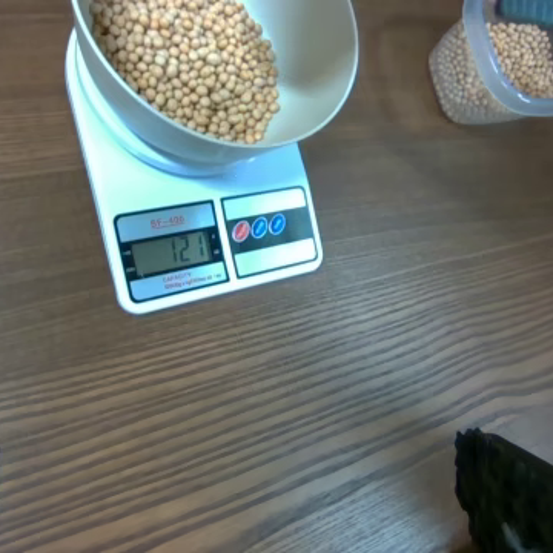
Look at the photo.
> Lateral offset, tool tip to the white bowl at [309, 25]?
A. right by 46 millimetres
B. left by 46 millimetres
A
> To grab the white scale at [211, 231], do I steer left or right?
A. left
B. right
A
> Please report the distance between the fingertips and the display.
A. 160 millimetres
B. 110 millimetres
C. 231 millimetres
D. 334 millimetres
C
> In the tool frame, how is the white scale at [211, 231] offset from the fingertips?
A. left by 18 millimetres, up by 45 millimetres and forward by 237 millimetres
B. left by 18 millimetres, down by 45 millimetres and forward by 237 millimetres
B
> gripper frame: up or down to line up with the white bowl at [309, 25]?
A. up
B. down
A
